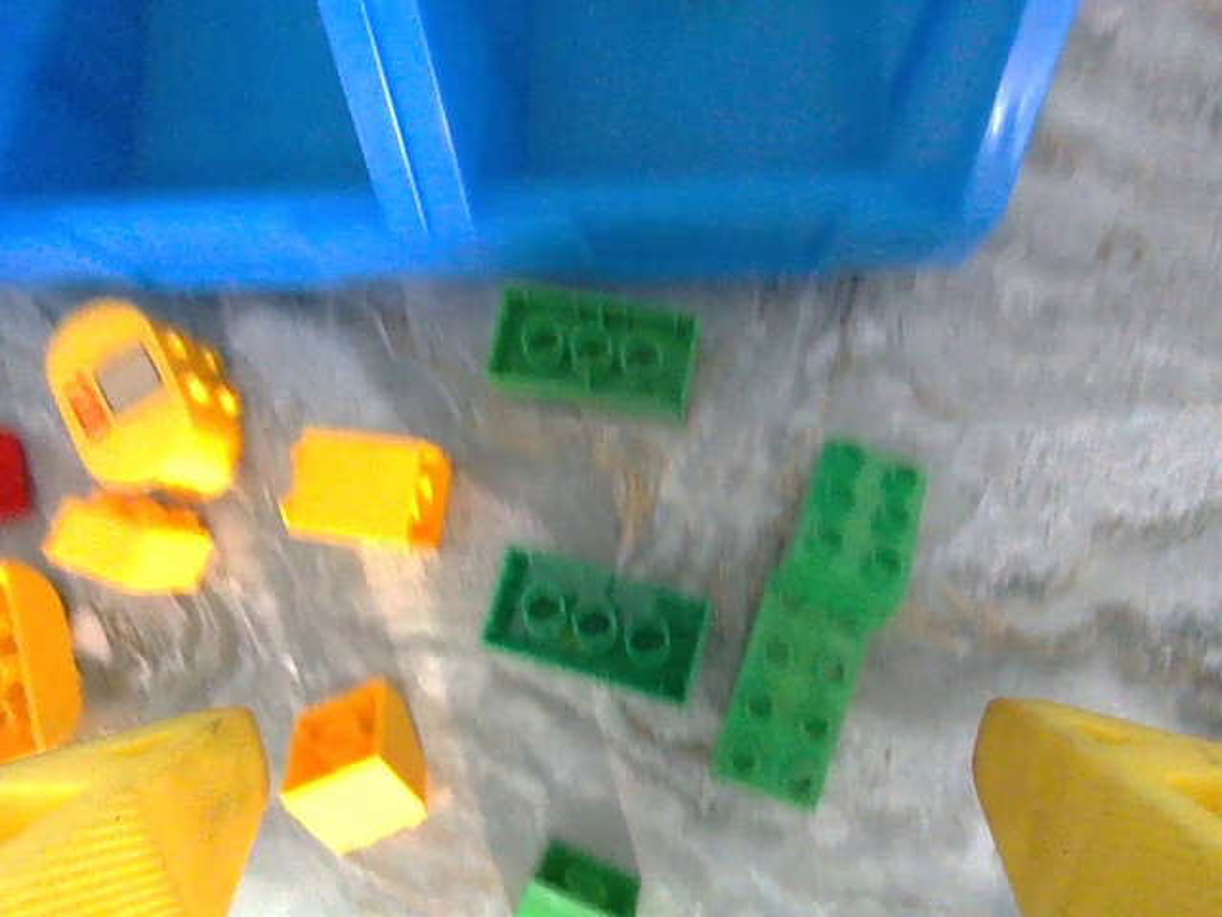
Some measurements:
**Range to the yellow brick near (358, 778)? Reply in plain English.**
8.4 inches.

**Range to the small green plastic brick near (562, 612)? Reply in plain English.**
8.7 inches.

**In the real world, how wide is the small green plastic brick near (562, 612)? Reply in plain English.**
1.2 inches, roughly.

